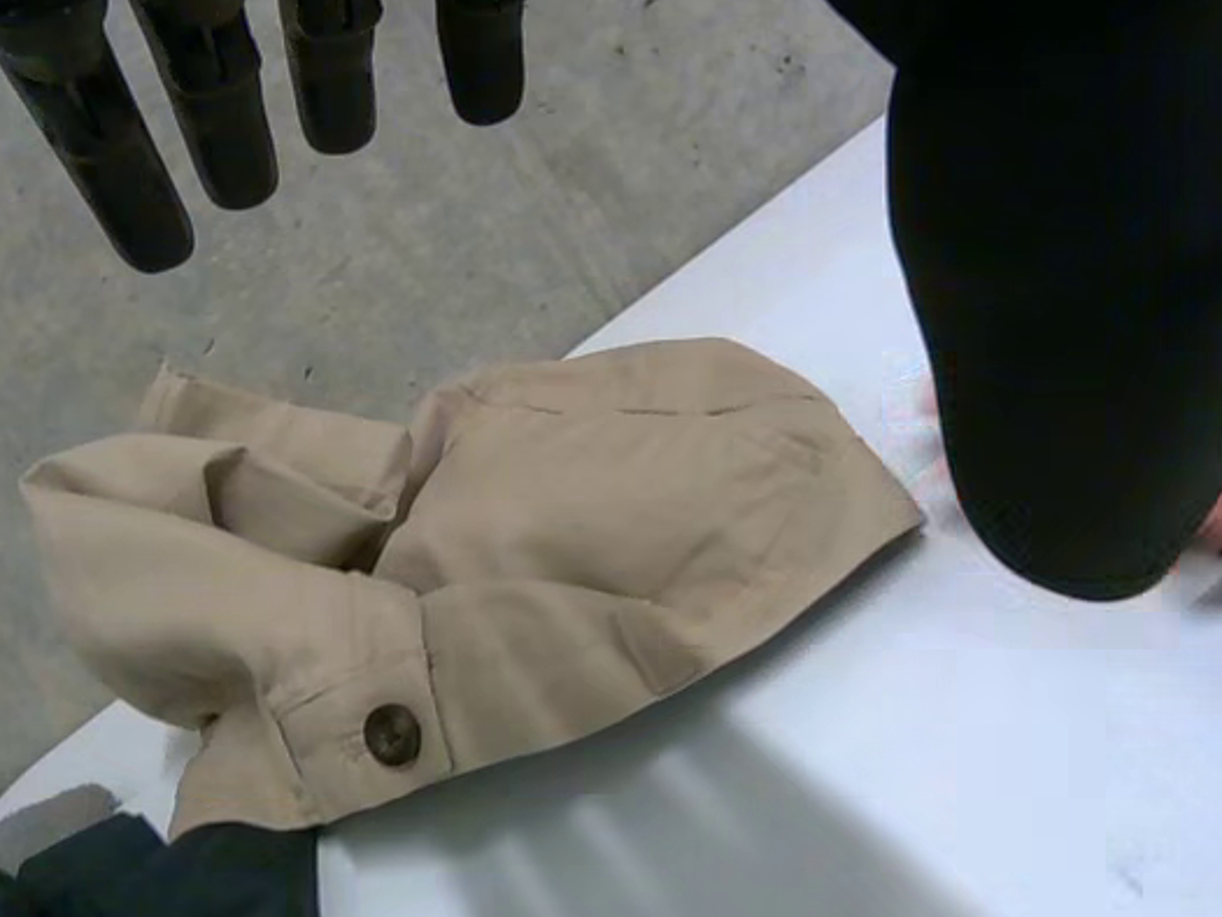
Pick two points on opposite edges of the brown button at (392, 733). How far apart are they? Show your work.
True size ≈ 1.8 cm
Opposite edges: (392, 704), (392, 766)
Size in pixels = 766 - 704 = 62 px
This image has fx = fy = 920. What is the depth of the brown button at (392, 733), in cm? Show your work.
Distance from the camera = focal length × true size / size in pixels = 920 × 1.8 / 62 = 26.7 cm
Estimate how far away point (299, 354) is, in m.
0.61
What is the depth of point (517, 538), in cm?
32.9
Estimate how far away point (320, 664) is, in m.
0.29
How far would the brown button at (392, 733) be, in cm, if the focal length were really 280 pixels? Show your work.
Distance from the camera = focal length × true size / size in pixels = 280 × 1.8 / 62 = 8.1 cm
